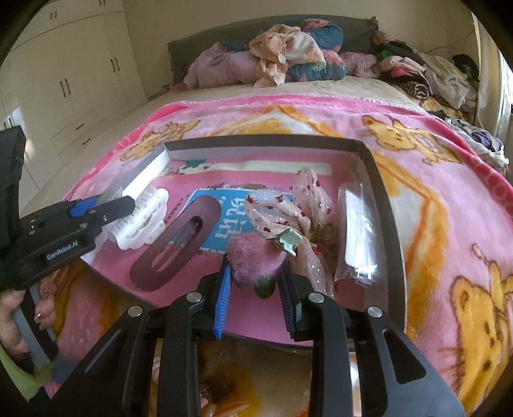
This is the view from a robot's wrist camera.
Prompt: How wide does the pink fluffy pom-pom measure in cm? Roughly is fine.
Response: 3

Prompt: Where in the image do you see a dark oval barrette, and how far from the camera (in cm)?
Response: (175, 244), 16 cm

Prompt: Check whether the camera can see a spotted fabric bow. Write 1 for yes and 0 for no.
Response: 1

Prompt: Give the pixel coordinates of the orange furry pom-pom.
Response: Not in view

